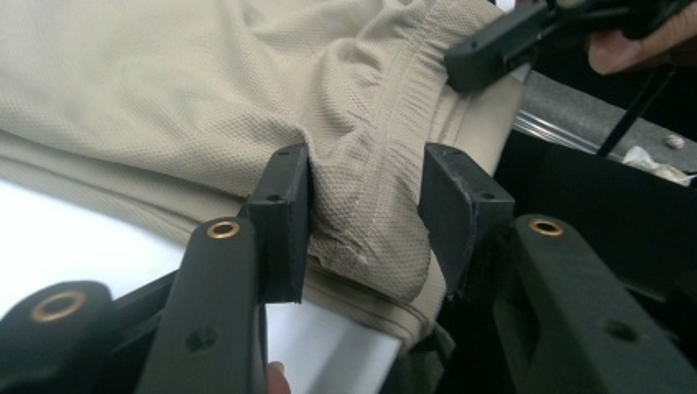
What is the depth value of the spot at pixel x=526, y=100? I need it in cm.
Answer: Roughly 118.2 centimeters
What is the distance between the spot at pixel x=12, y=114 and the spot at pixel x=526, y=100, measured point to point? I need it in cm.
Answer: Roughly 131.0 centimeters
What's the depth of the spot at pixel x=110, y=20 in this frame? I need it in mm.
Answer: Roughly 162 millimeters
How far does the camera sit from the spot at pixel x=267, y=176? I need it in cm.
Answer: Roughly 9.1 centimeters
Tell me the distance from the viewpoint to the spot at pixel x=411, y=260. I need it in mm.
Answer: Roughly 106 millimeters
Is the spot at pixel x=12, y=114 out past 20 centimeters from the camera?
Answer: No
